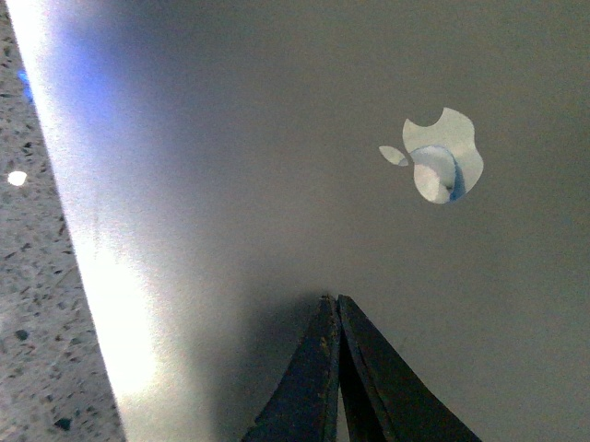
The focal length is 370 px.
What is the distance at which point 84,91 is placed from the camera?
0.285ft

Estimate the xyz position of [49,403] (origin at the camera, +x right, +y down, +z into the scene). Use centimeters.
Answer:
(-6.5, 4.7, 9.6)

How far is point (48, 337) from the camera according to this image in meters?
0.10

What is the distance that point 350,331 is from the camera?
8.1 cm

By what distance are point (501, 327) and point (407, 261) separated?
0.04 m

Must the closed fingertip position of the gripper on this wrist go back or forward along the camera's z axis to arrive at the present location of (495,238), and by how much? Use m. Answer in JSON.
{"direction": "forward", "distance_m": 0.018}

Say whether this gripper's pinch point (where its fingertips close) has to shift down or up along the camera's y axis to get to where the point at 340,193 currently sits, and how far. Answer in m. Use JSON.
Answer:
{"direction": "up", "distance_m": 0.032}

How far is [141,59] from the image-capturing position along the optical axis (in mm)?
91

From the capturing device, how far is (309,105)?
0.340 ft

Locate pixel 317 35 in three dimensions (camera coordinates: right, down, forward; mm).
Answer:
(6, -55, 105)

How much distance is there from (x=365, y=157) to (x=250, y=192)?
3.6 cm

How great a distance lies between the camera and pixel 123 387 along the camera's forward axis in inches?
3.40

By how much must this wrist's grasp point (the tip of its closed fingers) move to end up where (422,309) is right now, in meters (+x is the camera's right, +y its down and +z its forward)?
(0.030, 0.003, 0.009)

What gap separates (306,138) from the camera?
4.06 inches

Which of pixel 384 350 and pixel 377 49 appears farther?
pixel 377 49

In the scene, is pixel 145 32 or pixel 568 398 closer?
pixel 145 32

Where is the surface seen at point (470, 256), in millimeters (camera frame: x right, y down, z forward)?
(55, 10, 115)

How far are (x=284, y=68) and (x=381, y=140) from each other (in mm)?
35

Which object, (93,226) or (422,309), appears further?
(422,309)

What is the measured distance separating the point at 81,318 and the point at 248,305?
4.8 centimetres

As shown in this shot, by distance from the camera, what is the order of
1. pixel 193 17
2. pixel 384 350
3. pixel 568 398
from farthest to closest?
pixel 568 398 > pixel 193 17 > pixel 384 350

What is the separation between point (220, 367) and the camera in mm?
93

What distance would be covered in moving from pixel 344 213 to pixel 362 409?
0.169ft

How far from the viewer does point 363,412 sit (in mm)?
73

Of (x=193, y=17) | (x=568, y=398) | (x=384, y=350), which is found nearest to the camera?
(x=384, y=350)

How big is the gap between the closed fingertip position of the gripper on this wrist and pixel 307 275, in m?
0.01

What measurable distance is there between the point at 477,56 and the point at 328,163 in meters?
0.07
